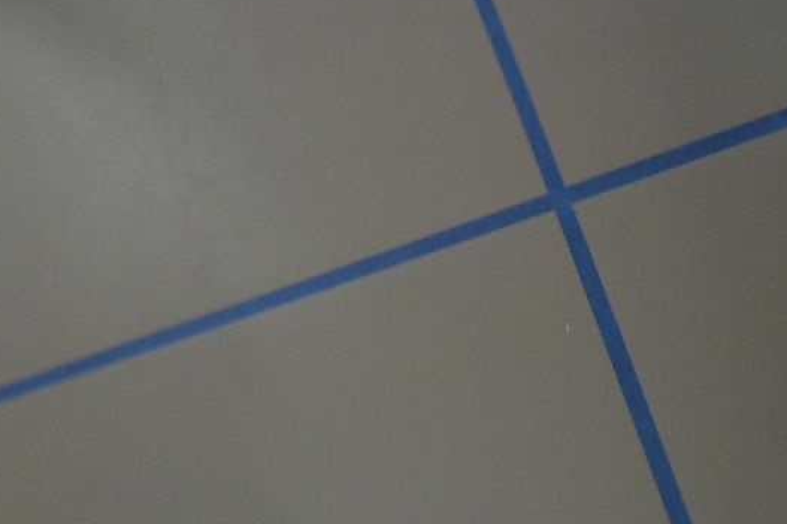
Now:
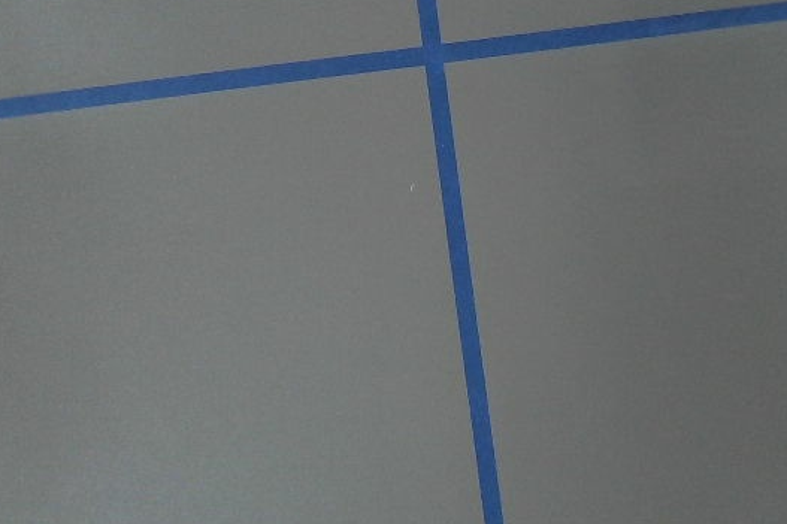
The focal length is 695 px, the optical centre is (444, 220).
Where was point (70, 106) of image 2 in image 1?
[251, 314]
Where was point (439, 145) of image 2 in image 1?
[585, 282]
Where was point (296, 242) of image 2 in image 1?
[466, 402]
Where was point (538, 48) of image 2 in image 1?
[660, 169]
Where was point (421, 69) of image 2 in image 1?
[552, 213]
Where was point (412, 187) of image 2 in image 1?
[567, 327]
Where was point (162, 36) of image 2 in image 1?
[317, 236]
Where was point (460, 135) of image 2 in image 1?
[603, 267]
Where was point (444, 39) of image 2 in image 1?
[566, 182]
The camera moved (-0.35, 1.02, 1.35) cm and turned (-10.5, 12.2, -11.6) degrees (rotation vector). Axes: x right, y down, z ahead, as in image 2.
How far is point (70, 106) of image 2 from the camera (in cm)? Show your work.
Same point in image 1: (251, 314)
Lens distortion: small
Without the rotation = (251, 314) rotated by (10.5, -12.2, 11.6) degrees = (77, 129)
Shift in y = 129 - 106 = 23 px
Pixels from centre = 129 - 220 = -91 px
Depth = (focal length * move down - pixels from centre * move ahead) / shift = (695 * 1.02 - (-91) * 1.35) / 23 = (708.9 - (-122.85)) / 23 = 831.75 / 23 = 36.2 cm
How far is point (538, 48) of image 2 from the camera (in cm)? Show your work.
Same point in image 1: (660, 169)
Lens distortion: small
Without the rotation = (660, 169) rotated by (10.5, -12.2, 11.6) degrees = (528, 73)
Shift in y = 73 - 48 = 25 px
Pixels from centre = 73 - 220 = -147 px
Depth = (focal length * move down - pixels from centre * move ahead) / shift = (695 * 1.02 - (-147) * 1.35) / 25 = (708.9 - (-198.45)) / 25 = 907.35 / 25 = 36.3 cm
